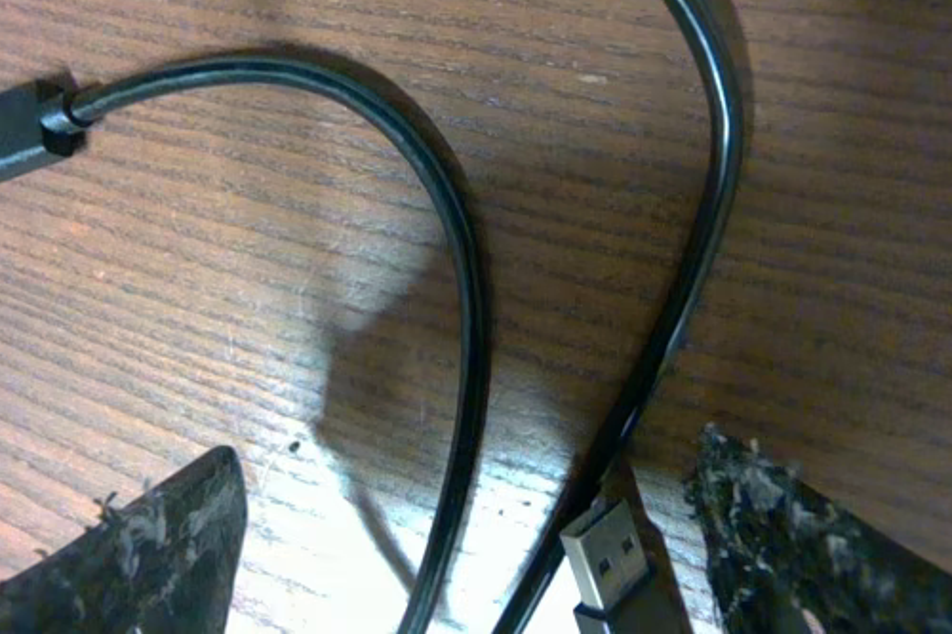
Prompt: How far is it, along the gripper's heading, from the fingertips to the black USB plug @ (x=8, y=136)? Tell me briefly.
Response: 1.6 in in the pointing direction.

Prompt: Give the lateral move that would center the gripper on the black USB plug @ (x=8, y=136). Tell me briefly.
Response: Best guess: 3.3 in left.

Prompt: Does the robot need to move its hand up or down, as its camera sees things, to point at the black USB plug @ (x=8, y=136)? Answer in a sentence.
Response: Go up to aim at the black USB plug @ (x=8, y=136).

